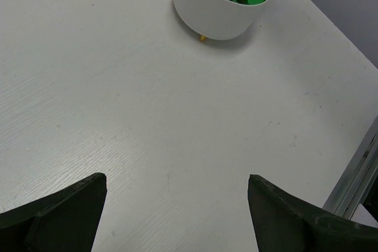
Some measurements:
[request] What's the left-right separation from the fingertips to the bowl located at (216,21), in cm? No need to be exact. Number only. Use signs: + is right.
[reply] 5
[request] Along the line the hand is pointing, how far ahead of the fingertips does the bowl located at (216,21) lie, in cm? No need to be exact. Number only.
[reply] 33
